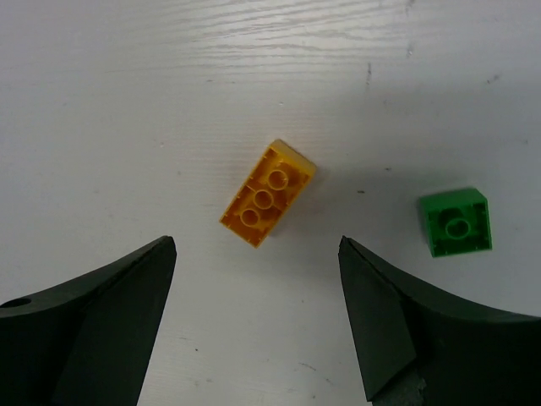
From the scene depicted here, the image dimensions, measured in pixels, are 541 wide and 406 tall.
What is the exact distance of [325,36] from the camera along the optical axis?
182 millimetres

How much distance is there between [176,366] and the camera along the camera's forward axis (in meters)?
0.322

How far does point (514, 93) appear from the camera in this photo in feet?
0.567

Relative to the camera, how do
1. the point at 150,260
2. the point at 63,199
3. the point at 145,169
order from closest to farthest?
the point at 150,260, the point at 145,169, the point at 63,199

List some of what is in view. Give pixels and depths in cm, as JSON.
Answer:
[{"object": "small green brick", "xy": [456, 222], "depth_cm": 18.4}, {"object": "orange brick", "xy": [268, 192], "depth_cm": 20.1}]

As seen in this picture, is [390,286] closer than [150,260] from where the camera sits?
Yes

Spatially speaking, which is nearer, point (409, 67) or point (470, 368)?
point (470, 368)

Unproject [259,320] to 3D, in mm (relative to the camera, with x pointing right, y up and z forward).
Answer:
(-10, -93, 274)

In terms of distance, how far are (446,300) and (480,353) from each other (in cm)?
3.1

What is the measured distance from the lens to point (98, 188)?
25.8cm

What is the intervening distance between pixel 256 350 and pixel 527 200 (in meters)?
0.229

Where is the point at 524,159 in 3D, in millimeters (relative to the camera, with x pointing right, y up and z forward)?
(142, 27, 184)

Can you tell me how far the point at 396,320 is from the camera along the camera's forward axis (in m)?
0.085

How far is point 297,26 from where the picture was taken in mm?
183

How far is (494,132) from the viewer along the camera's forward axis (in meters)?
0.182

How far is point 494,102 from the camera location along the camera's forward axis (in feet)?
0.579

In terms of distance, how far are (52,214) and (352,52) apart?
0.879ft

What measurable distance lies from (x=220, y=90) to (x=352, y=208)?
0.113 meters
